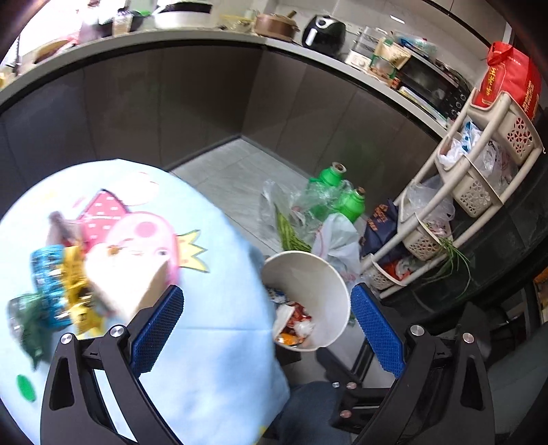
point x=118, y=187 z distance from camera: 27.4 cm
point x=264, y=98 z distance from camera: 117.7 cm
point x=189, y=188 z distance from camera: 31.4 cm
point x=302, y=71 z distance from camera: 93.7 cm
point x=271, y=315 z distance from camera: 24.1 cm
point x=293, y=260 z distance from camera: 43.0 cm
